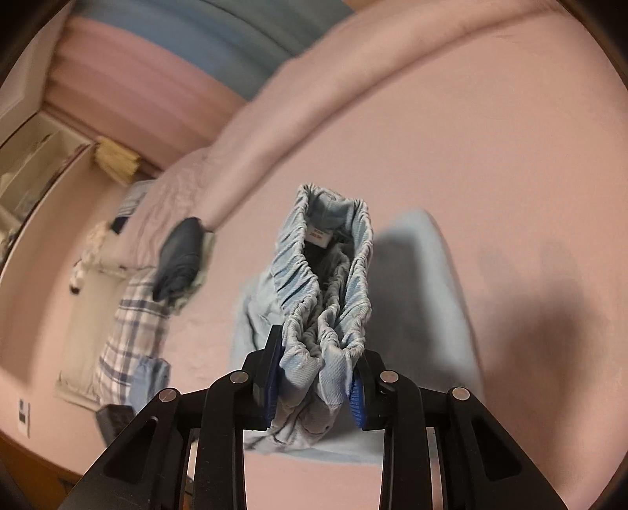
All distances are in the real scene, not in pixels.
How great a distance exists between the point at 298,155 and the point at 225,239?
265mm

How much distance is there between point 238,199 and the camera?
568 mm

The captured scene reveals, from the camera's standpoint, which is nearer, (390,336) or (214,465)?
(214,465)

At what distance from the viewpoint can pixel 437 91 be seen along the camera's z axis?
0.23 m

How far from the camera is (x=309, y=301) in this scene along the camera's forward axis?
88 millimetres

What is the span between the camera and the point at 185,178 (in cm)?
96.0

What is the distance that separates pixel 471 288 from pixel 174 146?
61.43 inches

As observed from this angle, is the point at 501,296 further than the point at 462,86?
No

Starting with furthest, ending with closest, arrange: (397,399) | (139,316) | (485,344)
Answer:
(139,316) > (485,344) > (397,399)

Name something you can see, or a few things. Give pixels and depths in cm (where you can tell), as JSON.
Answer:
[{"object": "plaid cloth", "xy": [128, 338], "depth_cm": 58.7}, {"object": "gathered waistband", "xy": [326, 274]}]

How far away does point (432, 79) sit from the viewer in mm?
244

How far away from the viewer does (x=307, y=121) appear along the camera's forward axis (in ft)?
1.35

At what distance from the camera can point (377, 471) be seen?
0.11 meters

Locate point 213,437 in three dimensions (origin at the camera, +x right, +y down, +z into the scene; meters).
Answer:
(-0.026, 0.043, 0.047)

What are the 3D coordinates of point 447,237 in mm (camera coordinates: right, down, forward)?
(99, -24, 158)

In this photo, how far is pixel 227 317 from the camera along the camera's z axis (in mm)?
365

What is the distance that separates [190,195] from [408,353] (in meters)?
1.03

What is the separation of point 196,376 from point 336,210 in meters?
0.40
